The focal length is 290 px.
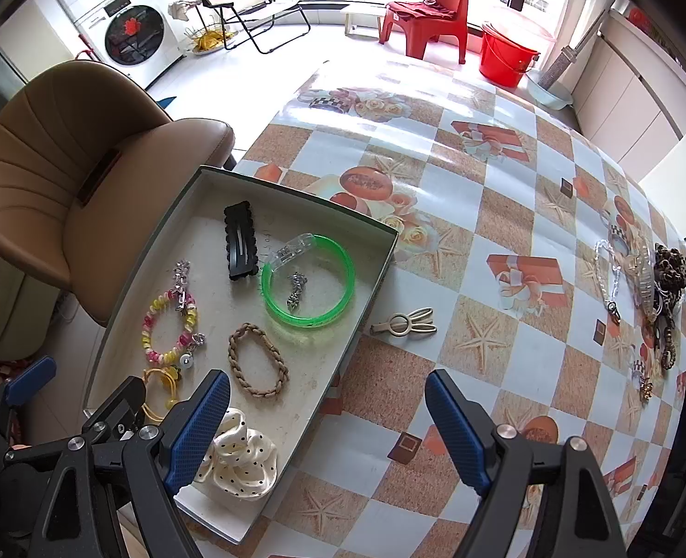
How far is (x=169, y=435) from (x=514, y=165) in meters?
0.378

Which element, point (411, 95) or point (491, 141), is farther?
point (411, 95)

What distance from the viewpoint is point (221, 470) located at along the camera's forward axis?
16.9 cm

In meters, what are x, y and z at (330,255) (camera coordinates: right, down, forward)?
(-0.010, -0.020, 0.244)

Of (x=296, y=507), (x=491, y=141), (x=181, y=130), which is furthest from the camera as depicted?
(x=181, y=130)

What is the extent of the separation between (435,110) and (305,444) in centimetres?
38.9

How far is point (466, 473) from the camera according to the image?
0.227ft

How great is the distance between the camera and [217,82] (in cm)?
123.5

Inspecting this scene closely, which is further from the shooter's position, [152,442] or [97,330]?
[97,330]

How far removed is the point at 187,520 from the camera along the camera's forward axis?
0.167 m

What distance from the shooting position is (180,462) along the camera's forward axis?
62 mm

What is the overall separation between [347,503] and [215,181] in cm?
32.7

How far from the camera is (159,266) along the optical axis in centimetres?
24.7

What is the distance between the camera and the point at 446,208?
0.852ft

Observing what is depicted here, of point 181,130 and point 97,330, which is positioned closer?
point 181,130

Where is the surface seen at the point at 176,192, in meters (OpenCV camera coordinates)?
(-0.301, -0.165, 0.439)

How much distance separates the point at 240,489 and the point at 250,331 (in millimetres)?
134

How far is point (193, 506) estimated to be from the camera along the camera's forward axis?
0.160m

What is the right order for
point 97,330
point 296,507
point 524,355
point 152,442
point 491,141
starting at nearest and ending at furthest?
point 152,442 → point 296,507 → point 524,355 → point 491,141 → point 97,330

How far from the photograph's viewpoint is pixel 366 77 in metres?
0.325

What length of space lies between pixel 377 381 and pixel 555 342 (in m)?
0.181

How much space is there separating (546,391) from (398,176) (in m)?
0.256

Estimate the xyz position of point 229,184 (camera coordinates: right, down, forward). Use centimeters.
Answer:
(-11.1, -9.6, 25.6)
